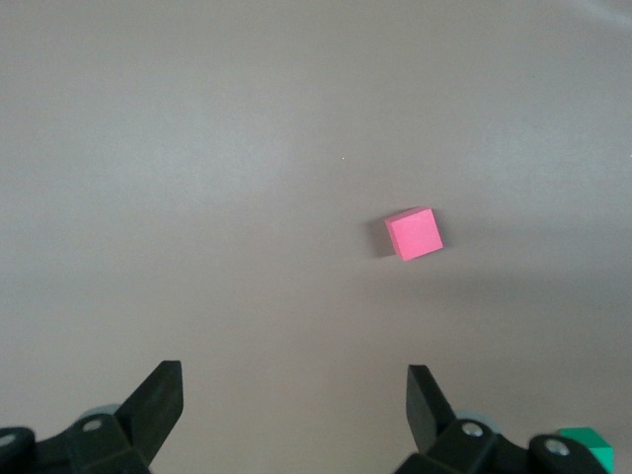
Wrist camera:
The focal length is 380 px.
Q1. Camera-to-pixel (125, 224) range?
A1. It's about 24.0 inches away.

Q2. What distance separates the red cube @ (413, 234) from pixel (246, 365)?
A2. Around 13.7 inches, point to point.

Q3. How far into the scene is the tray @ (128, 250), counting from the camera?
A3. I don't see any tray in this image.

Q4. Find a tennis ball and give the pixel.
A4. There isn't a tennis ball in this view.

